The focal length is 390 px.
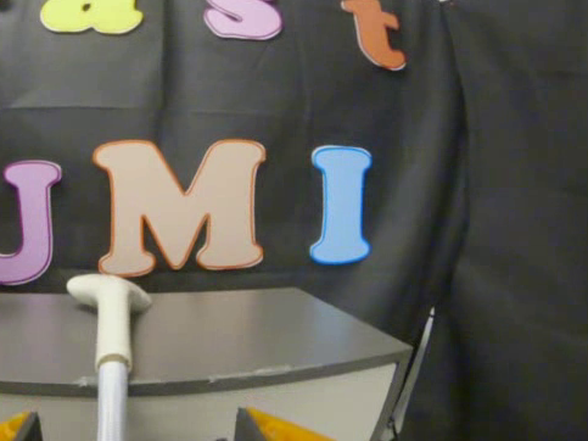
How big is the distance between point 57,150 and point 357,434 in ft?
2.63

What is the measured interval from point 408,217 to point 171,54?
0.75m

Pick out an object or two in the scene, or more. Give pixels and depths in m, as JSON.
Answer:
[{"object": "grey cabinet", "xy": [158, 370], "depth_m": 0.331}]

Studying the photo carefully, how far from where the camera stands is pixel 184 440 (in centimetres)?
32.8

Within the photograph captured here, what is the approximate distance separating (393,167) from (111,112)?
0.73 m

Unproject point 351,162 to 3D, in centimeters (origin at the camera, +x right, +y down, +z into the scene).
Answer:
(15.3, -16.6, 99.1)

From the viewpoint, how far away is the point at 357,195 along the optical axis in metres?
1.00

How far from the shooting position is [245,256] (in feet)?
2.90

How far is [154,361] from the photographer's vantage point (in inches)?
13.78

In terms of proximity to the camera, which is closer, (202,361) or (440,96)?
(202,361)

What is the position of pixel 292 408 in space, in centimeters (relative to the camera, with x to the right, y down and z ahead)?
(1.4, 22.5, 37.6)

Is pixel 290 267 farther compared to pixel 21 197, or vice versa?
pixel 290 267

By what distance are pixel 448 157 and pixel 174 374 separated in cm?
100.3

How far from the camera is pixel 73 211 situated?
2.362 ft

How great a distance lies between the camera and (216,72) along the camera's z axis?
2.722 ft

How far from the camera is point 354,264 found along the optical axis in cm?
102.3

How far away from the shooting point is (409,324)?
1.08m
